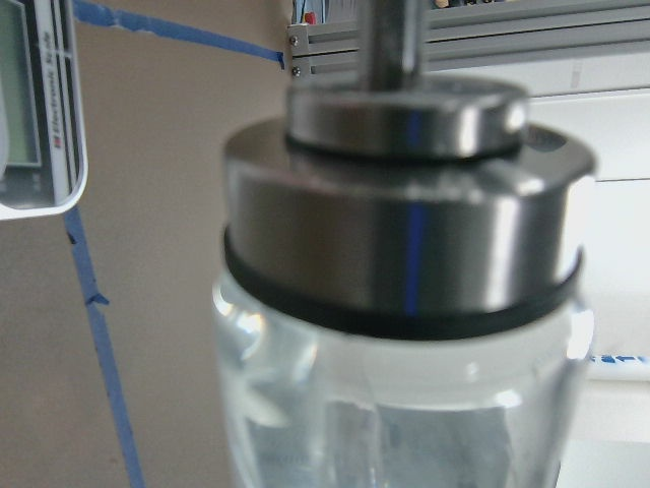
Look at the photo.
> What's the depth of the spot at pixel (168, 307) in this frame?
Looks like 282 mm.
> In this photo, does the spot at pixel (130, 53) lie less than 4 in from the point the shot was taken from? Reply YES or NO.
NO.
